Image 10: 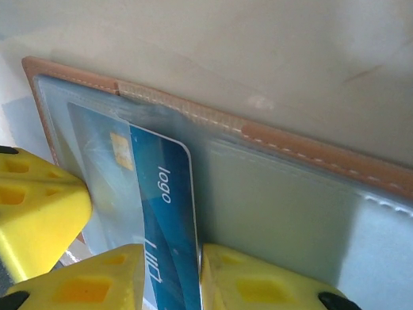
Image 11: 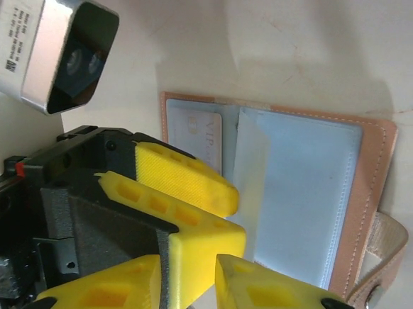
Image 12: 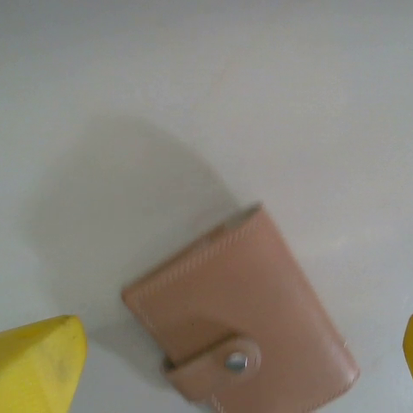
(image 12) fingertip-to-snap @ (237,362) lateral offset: 0.3 centimeters to the left
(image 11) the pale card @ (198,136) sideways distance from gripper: 0.7 centimeters to the right
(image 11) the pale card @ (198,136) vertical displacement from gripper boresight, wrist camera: 0.6 centimeters up
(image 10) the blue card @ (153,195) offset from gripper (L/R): 0.6 centimeters to the left
